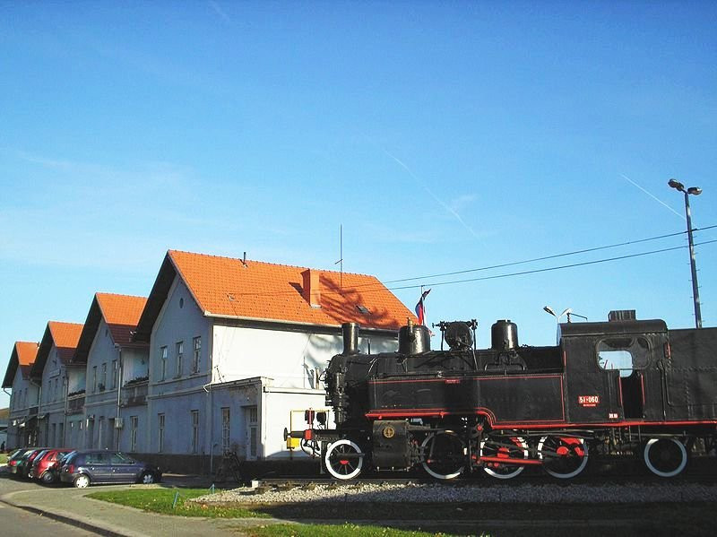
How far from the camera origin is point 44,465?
1042 inches

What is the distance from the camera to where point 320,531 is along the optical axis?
10875mm

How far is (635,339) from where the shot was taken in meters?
15.1

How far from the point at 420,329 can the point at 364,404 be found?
226 centimetres

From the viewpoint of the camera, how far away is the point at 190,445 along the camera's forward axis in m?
29.9

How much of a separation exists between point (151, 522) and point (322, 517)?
10.6 ft

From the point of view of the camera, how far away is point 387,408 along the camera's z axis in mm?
16656

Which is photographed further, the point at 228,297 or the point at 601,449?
the point at 228,297

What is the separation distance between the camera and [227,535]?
450 inches

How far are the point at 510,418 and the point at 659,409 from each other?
9.42 feet

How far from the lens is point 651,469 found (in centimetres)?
1473

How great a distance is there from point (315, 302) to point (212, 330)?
5324mm

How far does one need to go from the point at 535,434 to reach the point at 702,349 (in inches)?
143

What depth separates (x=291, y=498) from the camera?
1449cm

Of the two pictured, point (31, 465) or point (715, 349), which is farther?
point (31, 465)

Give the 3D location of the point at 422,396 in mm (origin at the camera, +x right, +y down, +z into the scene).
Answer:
(1390, 2781, 16500)

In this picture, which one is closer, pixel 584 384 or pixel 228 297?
pixel 584 384

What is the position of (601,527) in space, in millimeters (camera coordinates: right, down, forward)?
(3317, 3531, 10367)

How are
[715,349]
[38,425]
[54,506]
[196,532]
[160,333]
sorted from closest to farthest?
[196,532], [715,349], [54,506], [160,333], [38,425]

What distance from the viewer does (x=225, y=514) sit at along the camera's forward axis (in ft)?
44.2

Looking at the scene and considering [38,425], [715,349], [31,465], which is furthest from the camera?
[38,425]

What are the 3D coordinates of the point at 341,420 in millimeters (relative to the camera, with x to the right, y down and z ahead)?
(-408, 3556, 17750)

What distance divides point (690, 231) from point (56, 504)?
58.8 feet
